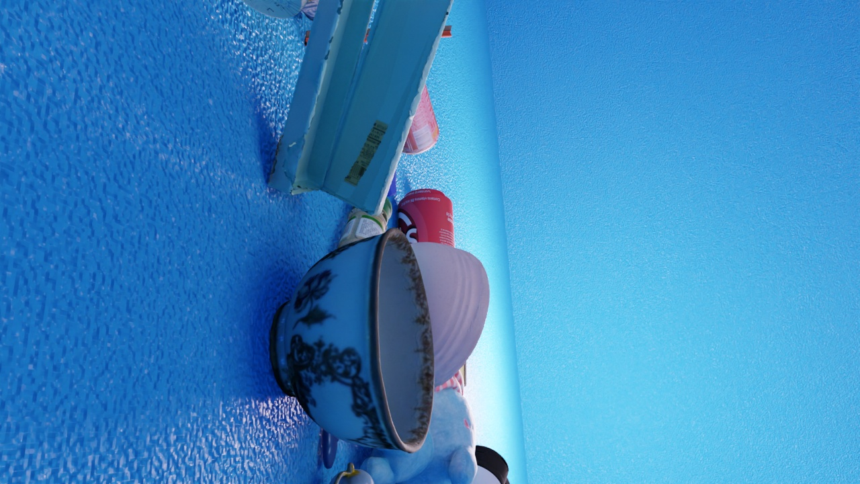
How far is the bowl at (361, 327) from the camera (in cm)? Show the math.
Opposite edges: (391, 229), (391, 449)
Real size ≈ 16.3 cm
Size in the image = 449 − 229 = 220 px
Focal length ≈ 620 px
Depth = focal length × real size / size in the image = 620 × 16.3 / 220 = 45.9 cm
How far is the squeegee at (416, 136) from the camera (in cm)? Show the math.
Opposite edges: (306, 31), (394, 194)
Real size ≈ 20.8 cm
Size in the image = √((394 − 306)² + (194 − 31)²) = 185 px
Depth = focal length × real size / size in the image = 620 × 20.8 / 185 = 69.7 cm
